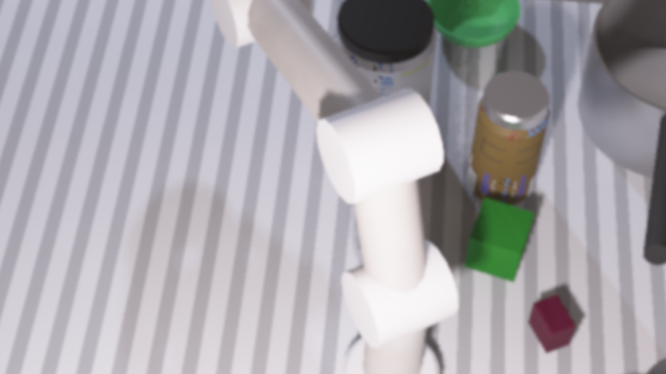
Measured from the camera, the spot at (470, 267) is 110.6 cm away.
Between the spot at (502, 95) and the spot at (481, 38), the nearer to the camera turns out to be the spot at (502, 95).
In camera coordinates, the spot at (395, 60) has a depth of 106.1 cm.
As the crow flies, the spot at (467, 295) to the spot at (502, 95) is 17.2 cm.
